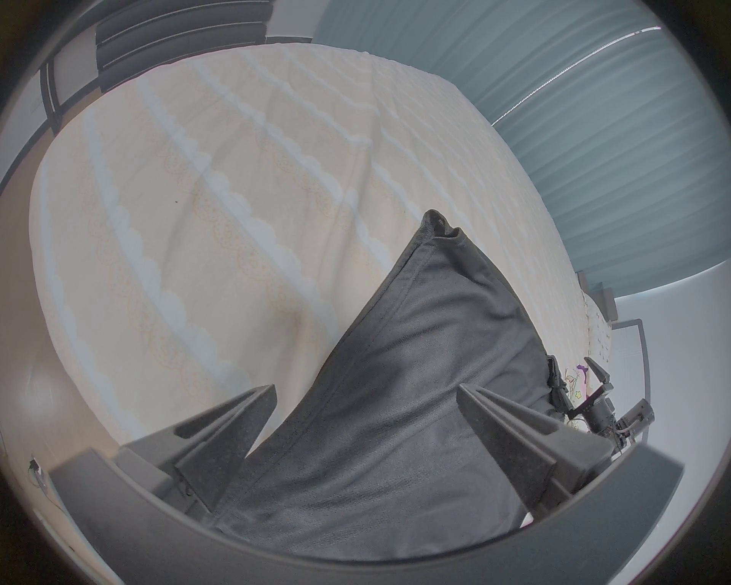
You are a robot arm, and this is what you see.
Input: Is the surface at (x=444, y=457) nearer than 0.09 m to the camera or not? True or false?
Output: False.
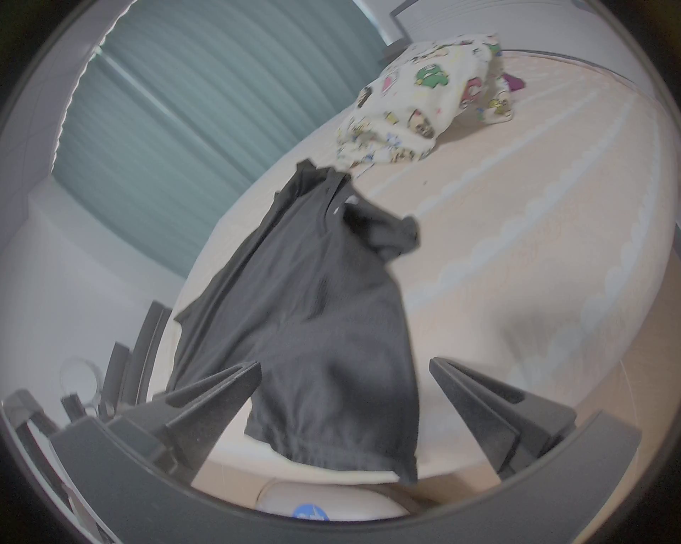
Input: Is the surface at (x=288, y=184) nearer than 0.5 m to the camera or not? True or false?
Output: True.
